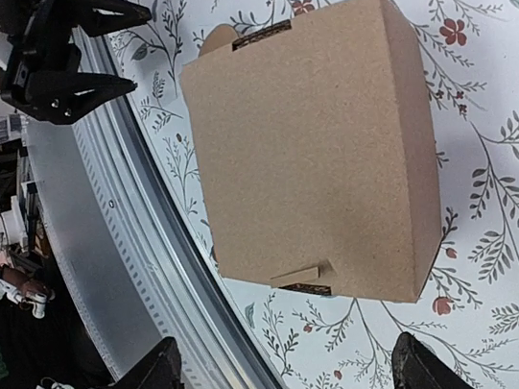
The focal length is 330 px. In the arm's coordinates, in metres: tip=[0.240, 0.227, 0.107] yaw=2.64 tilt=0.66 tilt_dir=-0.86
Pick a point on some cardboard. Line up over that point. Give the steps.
Cardboard: pixel (310, 109)
Spot straight below the gripper: (343, 299)
Offset right in the picture ≈ -0.015 m
Offset up in the picture ≈ 0.073 m
Picture right, in the arm's axes = (cos(yaw), sin(yaw)) = (cos(2.64), sin(2.64)) = (-0.877, 0.481)
Picture up, in the arm's axes = (-sin(yaw), cos(yaw)) = (-0.481, -0.877)
Move = offset right × picture right + offset up × picture up = -0.015 × (-0.877, 0.481) + 0.073 × (-0.481, -0.877) = (-0.022, -0.071) m
Target = tip + move = (0.240, 0.227) + (-0.022, -0.071) = (0.218, 0.156) m
Distance to move = √((-0.022)² + (-0.071)²) = 0.074 m
Lined up before the move (within 0.02 m)? 0.074 ≥ 0.02, so no
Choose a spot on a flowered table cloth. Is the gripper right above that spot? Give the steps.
Flowered table cloth: pixel (499, 23)
Spot straight below the gripper: (343, 299)
Offset right in the picture ≈ 0.054 m
Offset up in the picture ≈ 0.118 m
Picture right, in the arm's axes = (cos(yaw), sin(yaw)) = (cos(2.64), sin(2.64)) = (-0.877, 0.481)
Picture up, in the arm's axes = (-sin(yaw), cos(yaw)) = (-0.481, -0.877)
Move = offset right × picture right + offset up × picture up = 0.054 × (-0.877, 0.481) + 0.118 × (-0.481, -0.877) = (-0.104, -0.078) m
Target = tip + move = (0.240, 0.227) + (-0.104, -0.078) = (0.136, 0.149) m
Distance to move = √((-0.104)² + (-0.078)²) = 0.130 m
Lined up (within 0.02 m)? 0.130 ≥ 0.02, so no
